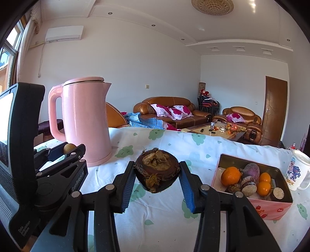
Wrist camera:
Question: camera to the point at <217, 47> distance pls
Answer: ~2.85 m

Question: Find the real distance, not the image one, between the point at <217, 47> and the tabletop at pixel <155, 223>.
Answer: ~4.55 m

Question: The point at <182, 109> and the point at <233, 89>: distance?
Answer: ~2.27 m

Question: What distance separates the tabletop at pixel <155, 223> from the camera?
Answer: ~0.15 m

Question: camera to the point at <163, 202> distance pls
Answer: ~0.19 m

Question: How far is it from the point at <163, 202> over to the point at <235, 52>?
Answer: ~4.74 m

